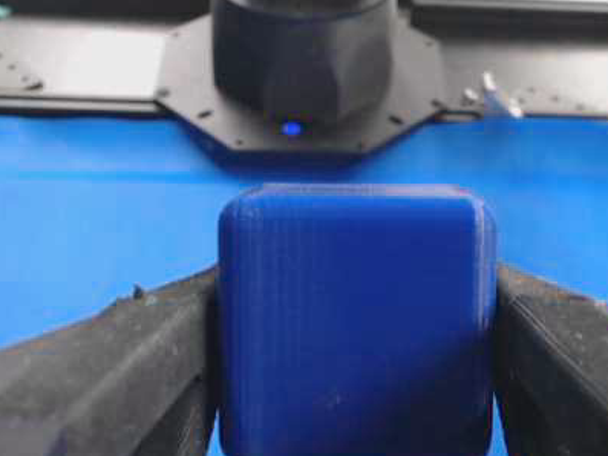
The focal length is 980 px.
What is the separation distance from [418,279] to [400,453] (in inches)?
1.04

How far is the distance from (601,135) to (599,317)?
565 millimetres

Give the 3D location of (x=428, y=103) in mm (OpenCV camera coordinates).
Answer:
(86, -86, 672)

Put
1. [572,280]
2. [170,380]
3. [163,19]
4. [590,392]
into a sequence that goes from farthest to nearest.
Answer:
[163,19] → [572,280] → [170,380] → [590,392]

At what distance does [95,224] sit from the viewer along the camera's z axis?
60.3cm

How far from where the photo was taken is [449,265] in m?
0.139

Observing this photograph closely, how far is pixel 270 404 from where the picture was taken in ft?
0.461

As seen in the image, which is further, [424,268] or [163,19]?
[163,19]

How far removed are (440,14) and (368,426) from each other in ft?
2.310

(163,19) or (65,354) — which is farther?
(163,19)

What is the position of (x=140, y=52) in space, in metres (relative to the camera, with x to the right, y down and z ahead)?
(-0.126, -0.135, 0.759)

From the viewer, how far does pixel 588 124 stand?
661 mm

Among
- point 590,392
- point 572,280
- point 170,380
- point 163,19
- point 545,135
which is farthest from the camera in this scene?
point 163,19

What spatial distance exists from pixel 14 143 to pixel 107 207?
0.093 meters

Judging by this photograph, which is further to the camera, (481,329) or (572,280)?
(572,280)

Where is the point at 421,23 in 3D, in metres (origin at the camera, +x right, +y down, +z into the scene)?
(0.098, -0.169, 0.808)

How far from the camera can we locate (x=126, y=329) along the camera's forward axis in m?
0.125

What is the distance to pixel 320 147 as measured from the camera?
63.4 centimetres

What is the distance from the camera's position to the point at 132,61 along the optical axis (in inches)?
29.46

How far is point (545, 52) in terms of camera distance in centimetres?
78.0

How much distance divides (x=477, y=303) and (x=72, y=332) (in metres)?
0.057

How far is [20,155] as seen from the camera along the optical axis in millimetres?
649

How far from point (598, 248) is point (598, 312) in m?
0.493
